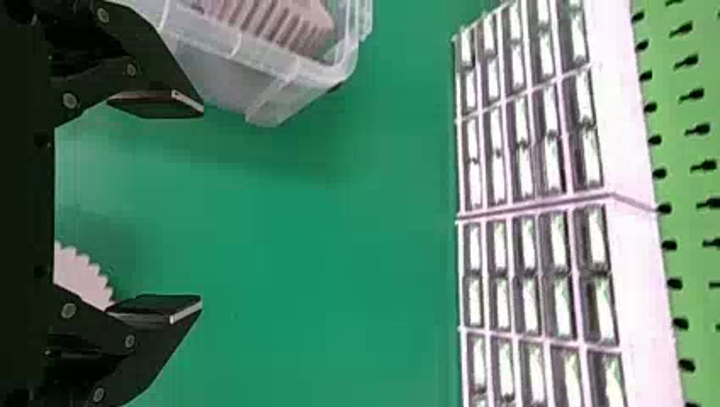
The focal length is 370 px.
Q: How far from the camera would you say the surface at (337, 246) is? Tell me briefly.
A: Around 17.8 inches.
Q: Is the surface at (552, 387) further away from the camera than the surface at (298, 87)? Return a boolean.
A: true
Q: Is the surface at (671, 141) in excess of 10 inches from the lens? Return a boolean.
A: true
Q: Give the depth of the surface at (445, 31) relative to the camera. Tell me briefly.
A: 25.6 inches.
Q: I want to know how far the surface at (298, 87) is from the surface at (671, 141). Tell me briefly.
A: Somewhere around 20.2 inches.
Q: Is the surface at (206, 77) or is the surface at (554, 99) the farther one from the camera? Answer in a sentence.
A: The surface at (554, 99) is deeper.
